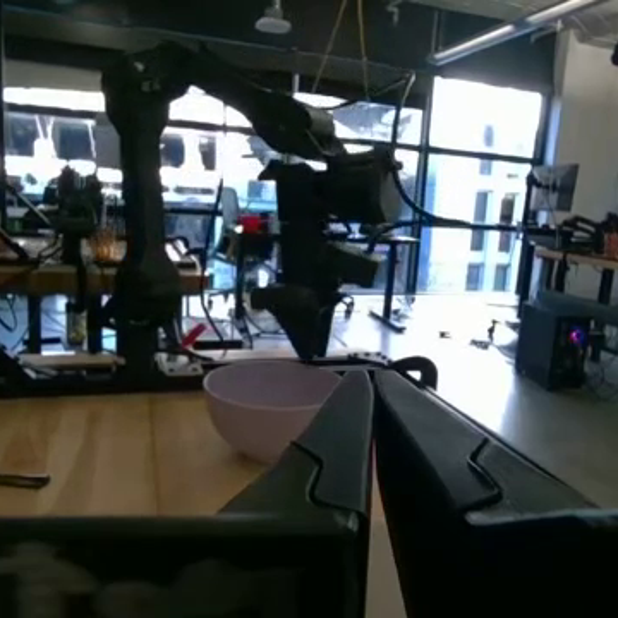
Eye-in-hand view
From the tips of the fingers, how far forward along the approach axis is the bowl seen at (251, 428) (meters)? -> 0.359 m.
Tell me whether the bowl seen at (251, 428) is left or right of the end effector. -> left
